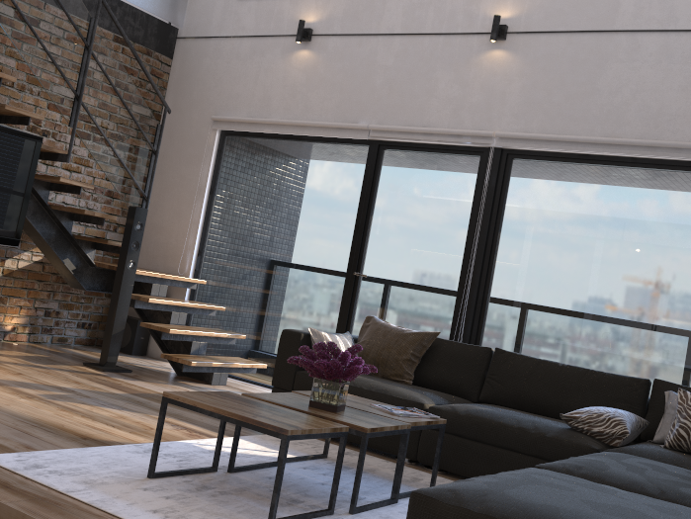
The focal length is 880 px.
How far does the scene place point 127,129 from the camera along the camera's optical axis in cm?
636

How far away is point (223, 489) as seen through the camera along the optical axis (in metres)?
3.57

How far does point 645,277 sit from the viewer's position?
556 centimetres

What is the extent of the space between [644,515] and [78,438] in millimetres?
2520

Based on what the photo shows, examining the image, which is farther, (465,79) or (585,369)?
(465,79)

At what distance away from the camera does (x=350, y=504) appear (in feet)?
11.7

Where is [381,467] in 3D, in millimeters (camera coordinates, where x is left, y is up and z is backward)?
(-186, -1084, -4617)

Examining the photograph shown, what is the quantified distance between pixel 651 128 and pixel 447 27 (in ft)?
5.67

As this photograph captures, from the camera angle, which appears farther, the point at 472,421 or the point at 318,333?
the point at 318,333

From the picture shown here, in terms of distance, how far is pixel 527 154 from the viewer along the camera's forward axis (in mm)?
6047

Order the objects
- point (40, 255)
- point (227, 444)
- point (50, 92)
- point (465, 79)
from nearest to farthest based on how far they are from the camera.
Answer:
1. point (227, 444)
2. point (50, 92)
3. point (465, 79)
4. point (40, 255)

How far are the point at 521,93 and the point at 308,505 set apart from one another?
3575 millimetres

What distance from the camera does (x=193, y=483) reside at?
11.7 ft

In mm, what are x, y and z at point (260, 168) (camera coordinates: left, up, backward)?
(713, 763, -7324)

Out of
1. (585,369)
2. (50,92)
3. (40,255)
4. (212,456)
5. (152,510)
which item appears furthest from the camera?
(40,255)

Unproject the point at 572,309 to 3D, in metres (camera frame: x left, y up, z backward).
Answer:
(-1.49, -0.33, -5.79)

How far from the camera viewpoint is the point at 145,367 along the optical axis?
690 cm

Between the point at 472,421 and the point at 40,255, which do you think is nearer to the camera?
the point at 472,421

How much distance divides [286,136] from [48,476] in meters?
4.35

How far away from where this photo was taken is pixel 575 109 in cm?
585

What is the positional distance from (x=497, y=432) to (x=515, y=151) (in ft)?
7.46

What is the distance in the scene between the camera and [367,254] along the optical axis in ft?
21.9

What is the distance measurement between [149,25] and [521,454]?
16.8ft
